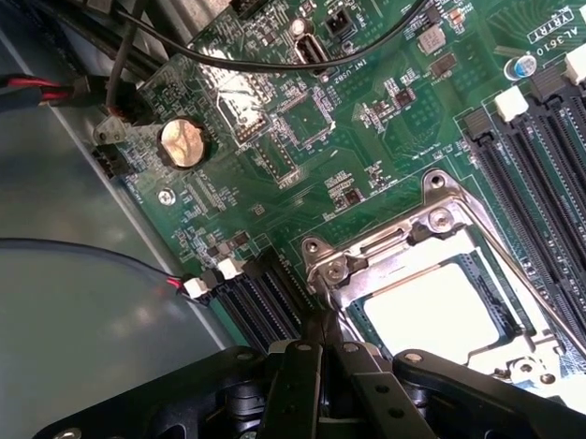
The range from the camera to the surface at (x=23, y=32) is 6.5 in.
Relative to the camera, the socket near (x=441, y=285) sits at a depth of 5.6 in.
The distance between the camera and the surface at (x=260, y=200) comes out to 6.3 in.
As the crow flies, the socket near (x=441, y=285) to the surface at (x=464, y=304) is 0.5 in.
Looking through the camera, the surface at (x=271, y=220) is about 6.3 in away.
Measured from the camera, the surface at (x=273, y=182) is 6.1 in away.
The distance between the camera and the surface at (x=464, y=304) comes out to 5.6 in.
